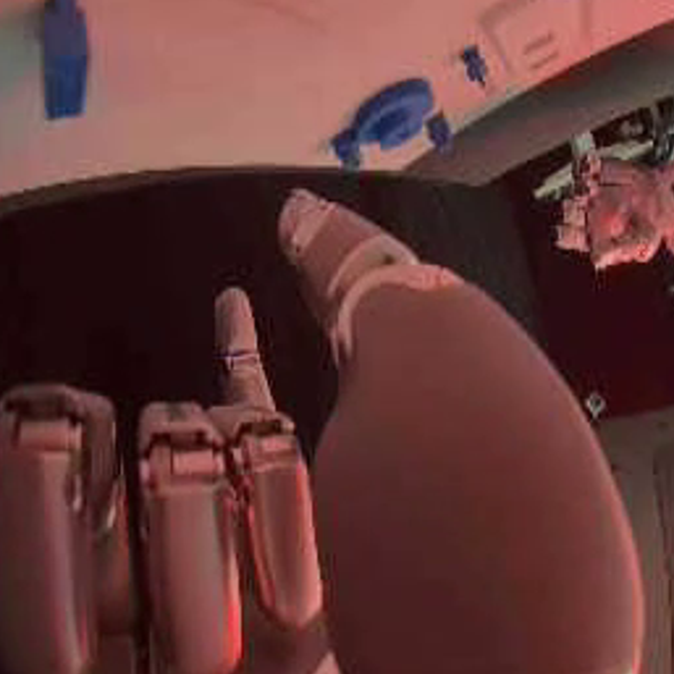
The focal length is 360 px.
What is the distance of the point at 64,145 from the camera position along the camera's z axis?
0.118 m

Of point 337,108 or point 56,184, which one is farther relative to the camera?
point 337,108

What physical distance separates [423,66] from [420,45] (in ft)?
0.084

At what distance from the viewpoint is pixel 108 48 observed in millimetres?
91

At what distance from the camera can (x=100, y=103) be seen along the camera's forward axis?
4.39 inches

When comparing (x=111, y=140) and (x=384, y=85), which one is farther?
(x=384, y=85)

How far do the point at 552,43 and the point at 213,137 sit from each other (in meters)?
0.235

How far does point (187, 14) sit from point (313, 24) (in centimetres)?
5.7

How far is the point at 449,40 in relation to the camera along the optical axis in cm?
17.9

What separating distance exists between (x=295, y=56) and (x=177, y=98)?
0.185 ft

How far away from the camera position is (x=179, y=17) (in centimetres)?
9.6

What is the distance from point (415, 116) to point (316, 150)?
0.262ft

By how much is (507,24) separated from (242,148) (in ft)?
0.564

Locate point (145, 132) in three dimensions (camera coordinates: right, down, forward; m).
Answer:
(-0.091, -0.081, 0.147)

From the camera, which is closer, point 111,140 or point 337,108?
point 111,140

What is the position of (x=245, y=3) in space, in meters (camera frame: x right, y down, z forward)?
(-0.032, -0.097, 0.105)

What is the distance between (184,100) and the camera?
142mm

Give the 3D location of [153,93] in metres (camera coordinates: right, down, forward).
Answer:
(-0.076, -0.084, 0.125)

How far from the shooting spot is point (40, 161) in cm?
11.5

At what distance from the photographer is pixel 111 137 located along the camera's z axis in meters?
0.134

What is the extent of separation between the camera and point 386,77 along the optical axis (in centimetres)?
19.9
